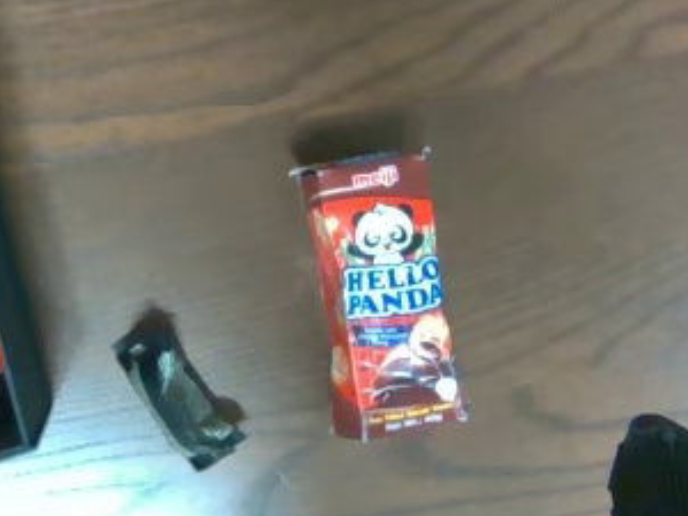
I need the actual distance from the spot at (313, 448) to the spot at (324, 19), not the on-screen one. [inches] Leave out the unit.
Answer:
9.6
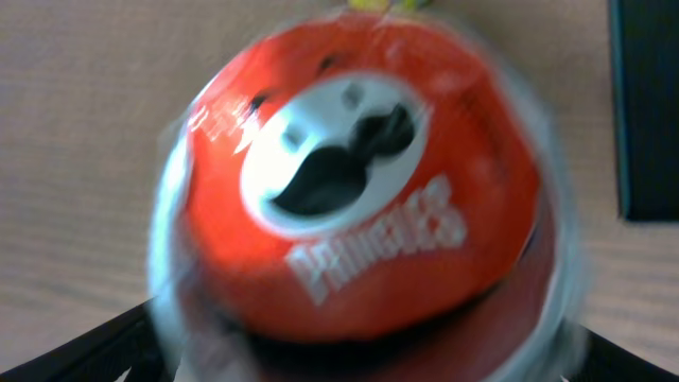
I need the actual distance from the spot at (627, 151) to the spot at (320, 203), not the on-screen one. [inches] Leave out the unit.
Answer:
6.2
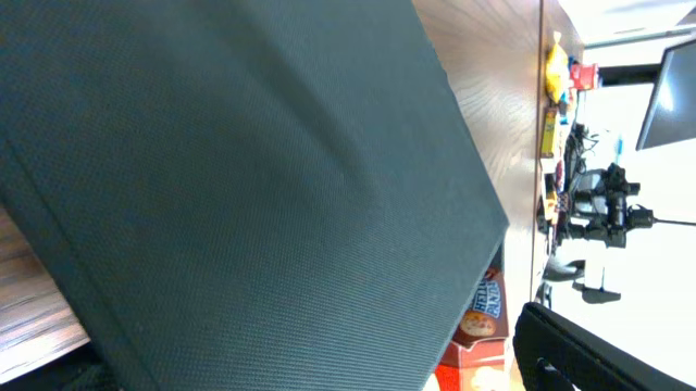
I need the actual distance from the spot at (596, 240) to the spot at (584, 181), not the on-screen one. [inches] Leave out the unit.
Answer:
15.4
